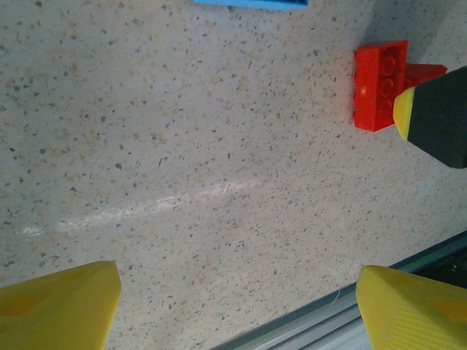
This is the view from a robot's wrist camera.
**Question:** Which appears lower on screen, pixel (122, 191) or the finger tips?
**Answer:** the finger tips

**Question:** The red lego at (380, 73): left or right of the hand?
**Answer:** right

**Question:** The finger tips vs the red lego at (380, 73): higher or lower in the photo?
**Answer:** lower

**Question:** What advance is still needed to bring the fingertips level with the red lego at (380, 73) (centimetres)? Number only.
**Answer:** 15.5

